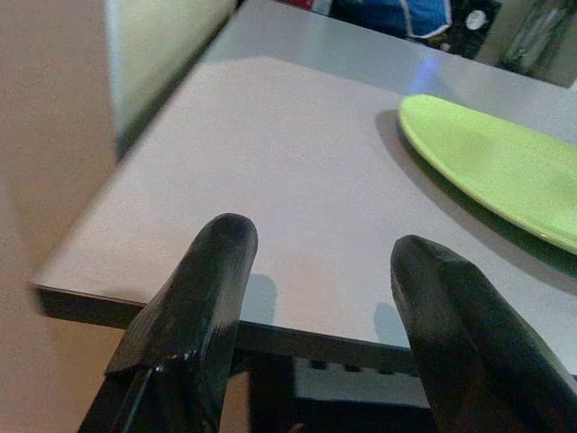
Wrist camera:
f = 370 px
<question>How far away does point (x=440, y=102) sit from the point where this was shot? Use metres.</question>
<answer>Approximately 0.335 m.</answer>
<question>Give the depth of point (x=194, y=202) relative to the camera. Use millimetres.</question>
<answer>Roughly 162 mm from the viewpoint.</answer>
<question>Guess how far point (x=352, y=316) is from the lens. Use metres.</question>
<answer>The depth is 0.134 m.</answer>
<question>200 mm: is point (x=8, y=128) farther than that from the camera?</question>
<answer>yes</answer>
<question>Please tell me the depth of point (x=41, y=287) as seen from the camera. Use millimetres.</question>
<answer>Close to 113 mm.</answer>
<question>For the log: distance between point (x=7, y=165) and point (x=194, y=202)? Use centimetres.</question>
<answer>My estimate is 22.4 cm.</answer>
